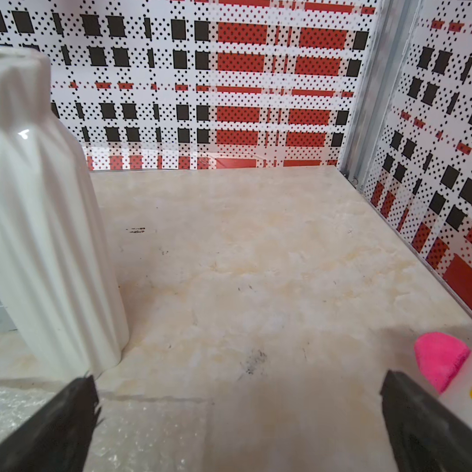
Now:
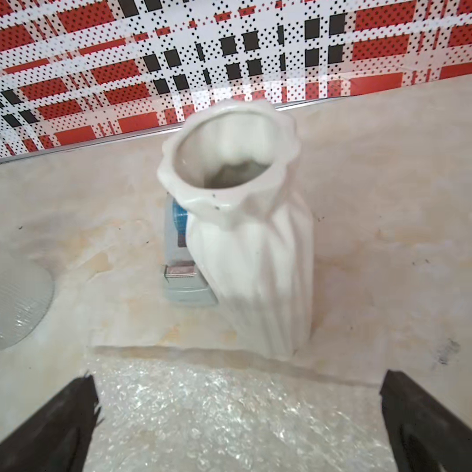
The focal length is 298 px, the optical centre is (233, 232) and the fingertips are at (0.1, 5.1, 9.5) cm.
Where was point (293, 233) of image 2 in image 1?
[40, 157]
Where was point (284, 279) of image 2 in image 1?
[33, 209]
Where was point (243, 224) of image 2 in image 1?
out of view
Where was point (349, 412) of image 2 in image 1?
[143, 428]
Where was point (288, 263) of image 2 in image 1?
[34, 185]
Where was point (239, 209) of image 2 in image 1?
out of view
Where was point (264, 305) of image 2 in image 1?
[15, 248]
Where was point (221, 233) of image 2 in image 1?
out of view
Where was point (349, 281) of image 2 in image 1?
[178, 304]
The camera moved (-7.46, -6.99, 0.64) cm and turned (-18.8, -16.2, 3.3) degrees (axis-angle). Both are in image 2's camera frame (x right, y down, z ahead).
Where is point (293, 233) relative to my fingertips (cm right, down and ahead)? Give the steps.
Match in image 1: (40, 157)
Lens distortion: small
Without the rotation = (40, 157) rotated by (18.8, 16.2, -3.3) degrees = (121, 68)
Shift in x = 121 - 293 = -172 px
Pixels from centre = 121 - 233 = -112 px
Depth = (focal length * move right - pixels from centre * move ahead) / shift = (298 * (-7.46) - (-112) * 0.64) / (-172) = (-2223.08 - (-71.68)) / (-172) = -2151.4 / (-172) = 12.5 cm
Right of the camera = (x - centre x) * depth / focal length = (293 - 233) * 12.5 / 298 = 2.5 cm
Down from the camera = (y - centre y) * depth / focal length = (233 - 232) * 12.5 / 298 = 0.0 cm
Offset = (right, down, depth) - fingertips = (2.5, 0.0, 12.5) - (0.1, 5.1, 9.5) = (2.4, -5.1, 3.0) cm
Between the fingers? no
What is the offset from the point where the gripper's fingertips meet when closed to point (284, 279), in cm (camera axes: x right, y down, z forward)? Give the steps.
Match in image 1: (33, 209)
Lens distortion: small
Without the rotation = (33, 209) rotated by (18.8, 16.2, -3.3) degrees = (126, 123)
Shift in x = 126 - 284 = -158 px
Pixels from centre = 126 - 233 = -107 px
Depth = (focal length * move right - pixels from centre * move ahead) / shift = (298 * (-7.46) - (-107) * 0.64) / (-158) = (-2223.08 - (-68.48)) / (-158) = -2154.6 / (-158) = 13.6 cm
Right of the camera = (x - centre x) * depth / focal length = (284 - 233) * 13.6 / 298 = 2.3 cm
Down from the camera = (y - centre y) * depth / focal length = (279 - 232) * 13.6 / 298 = 2.1 cm
Offset = (right, down, depth) - fingertips = (2.3, 2.1, 13.6) - (0.1, 5.1, 9.5) = (2.2, -3.0, 4.1) cm
Between the fingers? no
